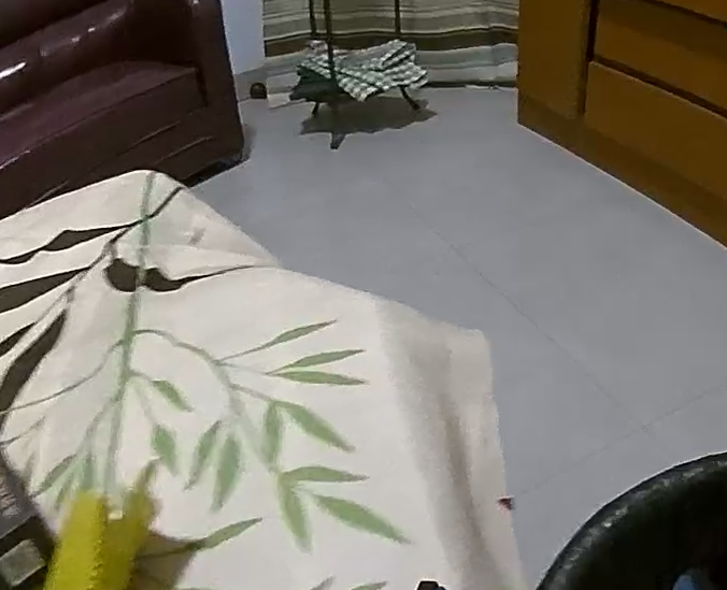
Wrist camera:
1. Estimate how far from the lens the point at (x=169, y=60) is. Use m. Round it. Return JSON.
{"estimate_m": 1.8}
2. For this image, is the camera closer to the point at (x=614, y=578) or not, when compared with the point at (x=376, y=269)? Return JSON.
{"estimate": true}
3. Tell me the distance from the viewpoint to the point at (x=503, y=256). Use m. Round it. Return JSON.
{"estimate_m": 1.3}
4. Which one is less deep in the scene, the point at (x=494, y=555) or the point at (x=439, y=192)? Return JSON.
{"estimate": "point at (x=494, y=555)"}
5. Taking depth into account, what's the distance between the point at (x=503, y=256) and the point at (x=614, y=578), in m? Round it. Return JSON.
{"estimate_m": 1.1}
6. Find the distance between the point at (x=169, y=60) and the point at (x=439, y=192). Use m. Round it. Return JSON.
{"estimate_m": 0.9}
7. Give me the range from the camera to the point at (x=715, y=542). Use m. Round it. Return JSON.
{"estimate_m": 0.3}
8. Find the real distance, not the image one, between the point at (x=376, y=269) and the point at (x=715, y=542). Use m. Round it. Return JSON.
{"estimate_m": 1.1}
